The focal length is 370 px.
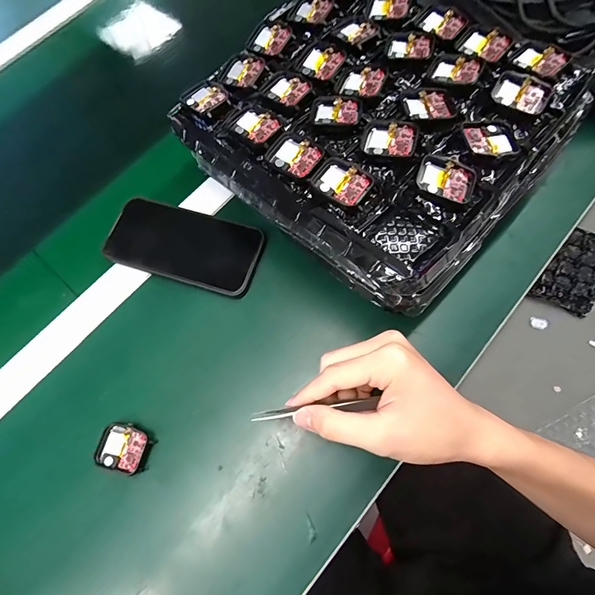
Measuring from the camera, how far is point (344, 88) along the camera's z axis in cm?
33.4

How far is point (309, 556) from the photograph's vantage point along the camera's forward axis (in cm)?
28.6

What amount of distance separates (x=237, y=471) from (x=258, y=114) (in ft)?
1.019

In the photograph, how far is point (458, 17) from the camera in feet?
1.137

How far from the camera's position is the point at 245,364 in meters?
0.341

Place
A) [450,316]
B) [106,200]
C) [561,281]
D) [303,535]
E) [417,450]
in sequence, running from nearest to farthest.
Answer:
[417,450], [303,535], [450,316], [106,200], [561,281]

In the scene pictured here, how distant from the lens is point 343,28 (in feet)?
1.184

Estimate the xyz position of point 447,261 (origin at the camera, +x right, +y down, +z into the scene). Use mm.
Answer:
(118, -29, 288)

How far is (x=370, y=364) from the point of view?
10.24 inches

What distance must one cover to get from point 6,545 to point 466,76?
0.558 meters

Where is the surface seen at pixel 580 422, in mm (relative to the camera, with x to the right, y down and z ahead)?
(700, 309, 909)

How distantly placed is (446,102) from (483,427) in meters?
0.262

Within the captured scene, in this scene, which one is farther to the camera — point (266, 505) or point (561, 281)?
point (561, 281)

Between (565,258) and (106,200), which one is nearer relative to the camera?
(106,200)

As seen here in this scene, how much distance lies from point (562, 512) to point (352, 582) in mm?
260

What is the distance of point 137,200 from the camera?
0.403m

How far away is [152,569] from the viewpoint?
0.298 metres

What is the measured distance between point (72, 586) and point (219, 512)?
0.131 m

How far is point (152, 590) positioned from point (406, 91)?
0.464m

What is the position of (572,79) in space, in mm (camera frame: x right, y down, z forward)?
(230, -183, 308)

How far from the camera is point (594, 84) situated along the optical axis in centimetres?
34.7

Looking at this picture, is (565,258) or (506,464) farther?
(565,258)

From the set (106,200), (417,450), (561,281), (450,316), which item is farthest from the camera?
(561,281)
